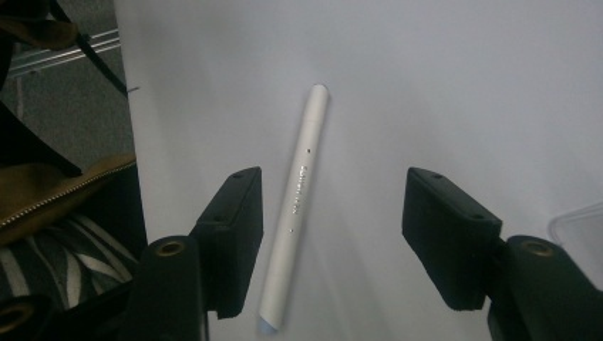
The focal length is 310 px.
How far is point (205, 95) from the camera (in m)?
0.213
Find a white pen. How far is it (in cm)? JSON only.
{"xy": [297, 206], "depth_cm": 17.5}
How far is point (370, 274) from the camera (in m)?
0.169
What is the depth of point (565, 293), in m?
0.053
